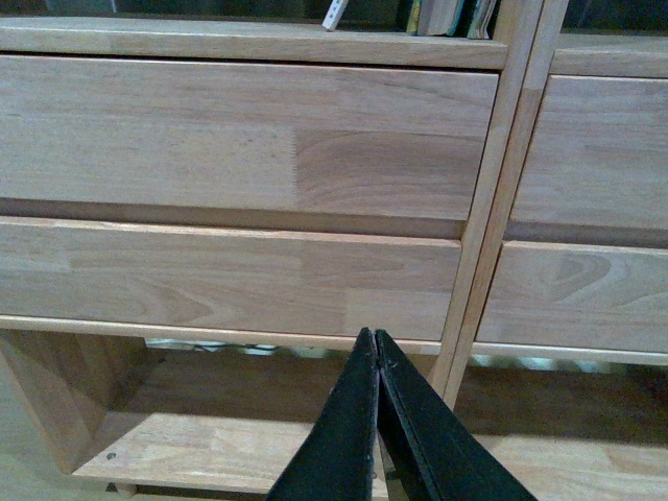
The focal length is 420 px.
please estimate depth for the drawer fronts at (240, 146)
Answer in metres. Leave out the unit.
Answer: 0.360
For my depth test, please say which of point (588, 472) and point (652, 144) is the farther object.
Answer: point (588, 472)
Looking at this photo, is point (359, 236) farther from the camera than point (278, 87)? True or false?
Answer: True.
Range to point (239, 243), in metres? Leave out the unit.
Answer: 0.414
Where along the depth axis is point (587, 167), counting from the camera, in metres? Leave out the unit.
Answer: 0.356
